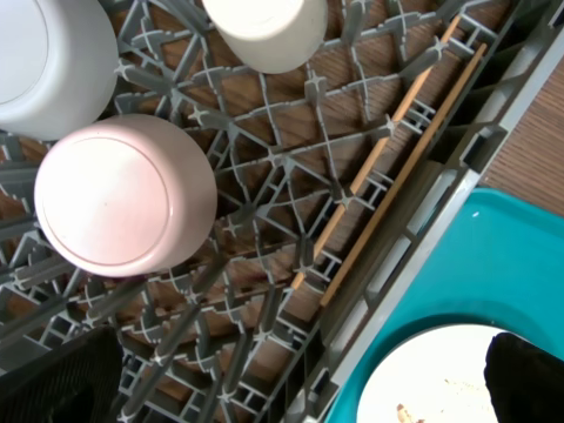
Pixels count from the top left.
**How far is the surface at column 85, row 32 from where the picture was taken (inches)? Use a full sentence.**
Seen from the camera, the surface at column 85, row 32 lies at a depth of 9.8 inches.

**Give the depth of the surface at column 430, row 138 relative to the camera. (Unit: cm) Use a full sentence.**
The surface at column 430, row 138 appears at a camera distance of 29.7 centimetres.

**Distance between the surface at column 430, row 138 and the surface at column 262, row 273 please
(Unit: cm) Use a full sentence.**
Going straight from the surface at column 430, row 138 to the surface at column 262, row 273 covers 18.0 centimetres.

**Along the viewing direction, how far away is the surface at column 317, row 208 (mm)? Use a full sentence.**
Measured from the camera, the surface at column 317, row 208 is 321 millimetres away.

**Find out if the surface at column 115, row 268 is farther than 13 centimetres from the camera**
yes

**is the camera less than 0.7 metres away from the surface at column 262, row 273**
yes

